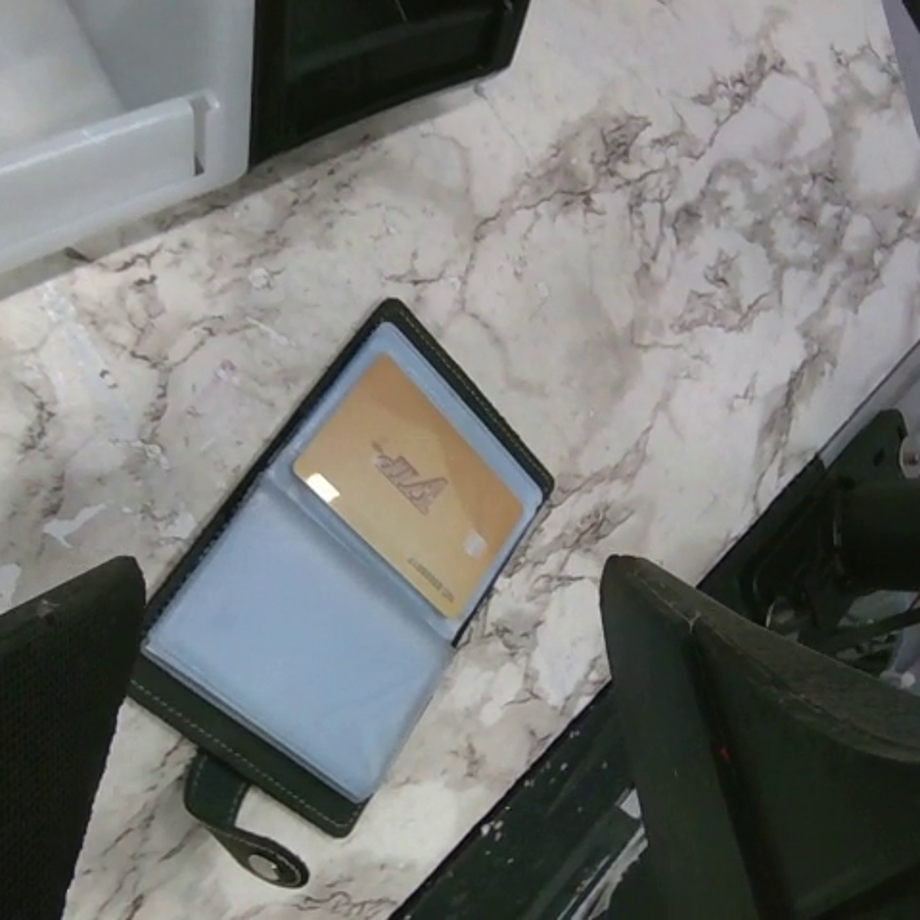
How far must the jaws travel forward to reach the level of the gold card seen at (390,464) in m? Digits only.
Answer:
0.105
